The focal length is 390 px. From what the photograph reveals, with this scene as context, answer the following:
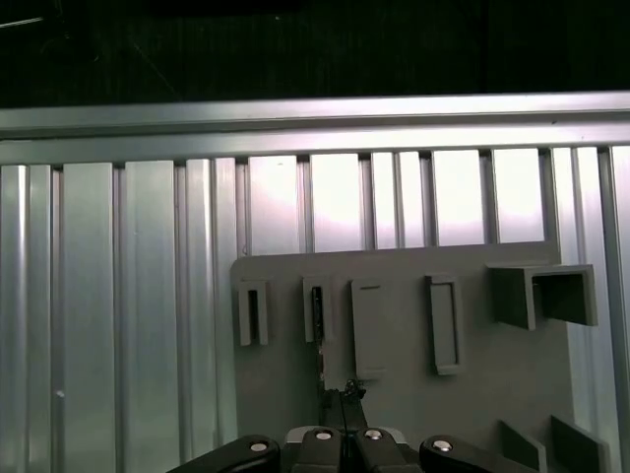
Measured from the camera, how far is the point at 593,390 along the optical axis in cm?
24.5

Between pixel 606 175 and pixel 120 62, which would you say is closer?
pixel 606 175

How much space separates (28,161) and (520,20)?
4.103 feet

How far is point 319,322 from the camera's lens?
22.9 centimetres

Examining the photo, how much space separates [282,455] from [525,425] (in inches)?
7.84

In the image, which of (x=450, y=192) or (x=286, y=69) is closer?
(x=450, y=192)

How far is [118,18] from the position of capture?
3.526 feet

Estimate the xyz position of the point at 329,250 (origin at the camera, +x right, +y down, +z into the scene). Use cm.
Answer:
(0.9, 0.6, 24.6)

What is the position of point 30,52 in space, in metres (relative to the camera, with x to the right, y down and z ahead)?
(-0.795, -0.524, 1.073)

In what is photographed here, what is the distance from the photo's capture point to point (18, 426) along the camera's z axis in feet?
0.773

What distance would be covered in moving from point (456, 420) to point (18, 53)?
138.9 centimetres

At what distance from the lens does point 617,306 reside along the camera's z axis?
0.818ft

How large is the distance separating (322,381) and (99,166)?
19.4 cm

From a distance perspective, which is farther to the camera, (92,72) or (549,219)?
(92,72)

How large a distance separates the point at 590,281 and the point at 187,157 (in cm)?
24.4

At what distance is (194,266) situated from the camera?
0.245 meters

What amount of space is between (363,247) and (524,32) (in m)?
1.147

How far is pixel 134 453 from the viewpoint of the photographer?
9.33 inches

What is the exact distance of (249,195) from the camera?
0.249 m

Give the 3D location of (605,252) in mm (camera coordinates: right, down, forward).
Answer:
(190, 8, 252)

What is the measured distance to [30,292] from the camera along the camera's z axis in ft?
0.787
